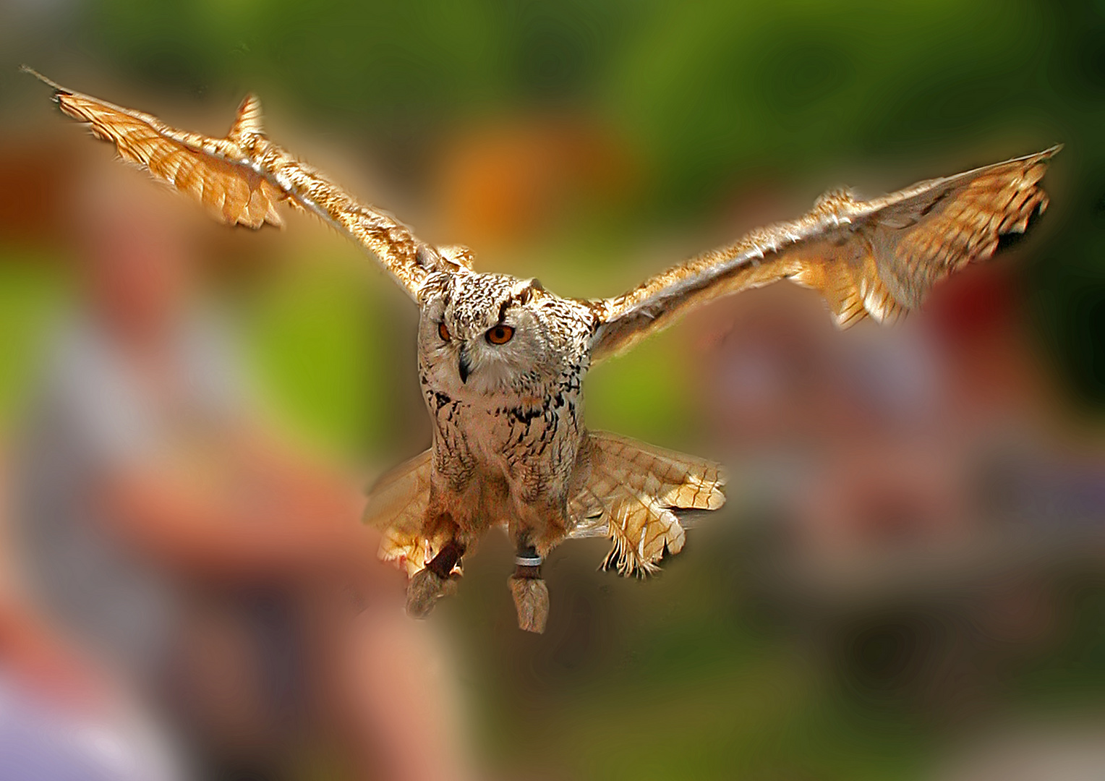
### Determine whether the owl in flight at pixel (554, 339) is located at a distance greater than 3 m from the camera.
no

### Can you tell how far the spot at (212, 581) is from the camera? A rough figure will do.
approximately 2.4 m

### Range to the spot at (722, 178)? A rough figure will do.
approximately 2.4 m

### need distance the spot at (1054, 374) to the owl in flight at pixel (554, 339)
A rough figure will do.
approximately 1.1 m

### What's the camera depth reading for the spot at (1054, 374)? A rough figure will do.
approximately 2.4 m

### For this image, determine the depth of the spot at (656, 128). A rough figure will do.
approximately 2.4 m

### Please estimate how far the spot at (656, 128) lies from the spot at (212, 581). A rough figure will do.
approximately 1.2 m

